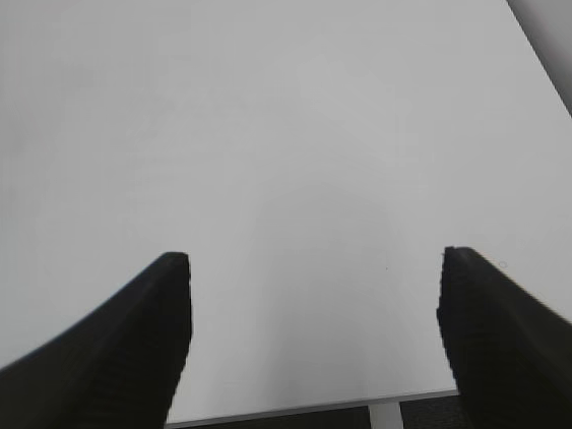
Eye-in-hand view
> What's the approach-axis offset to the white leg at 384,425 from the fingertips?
roughly 132 mm
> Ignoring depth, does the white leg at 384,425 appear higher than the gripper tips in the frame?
no
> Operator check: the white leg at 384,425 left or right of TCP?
right
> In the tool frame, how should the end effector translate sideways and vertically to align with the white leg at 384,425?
right: 45 mm, down: 206 mm
